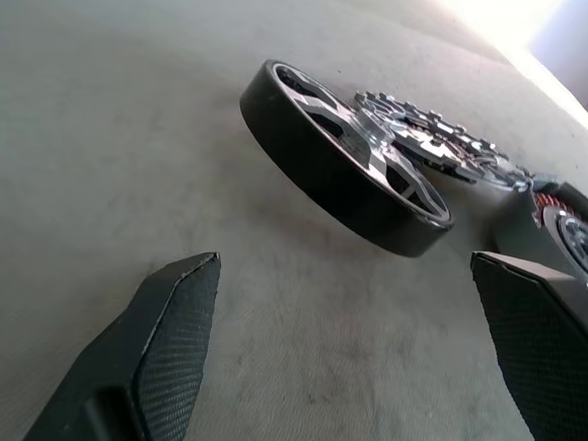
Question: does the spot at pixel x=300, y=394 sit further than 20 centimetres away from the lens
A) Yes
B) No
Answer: B

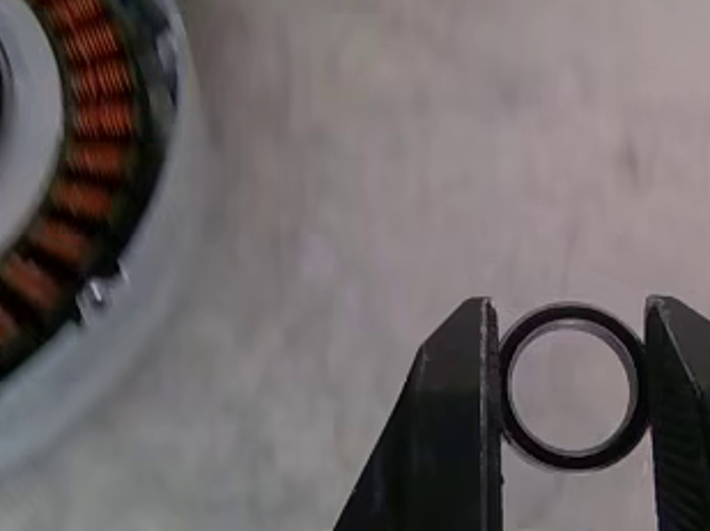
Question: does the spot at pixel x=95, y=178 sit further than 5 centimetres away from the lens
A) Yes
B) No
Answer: A

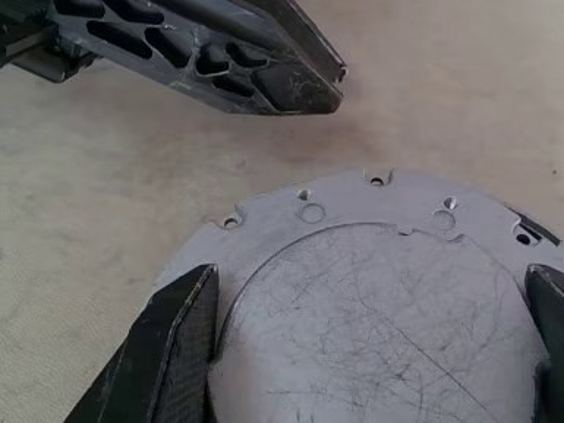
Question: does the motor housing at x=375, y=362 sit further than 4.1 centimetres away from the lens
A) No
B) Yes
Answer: B

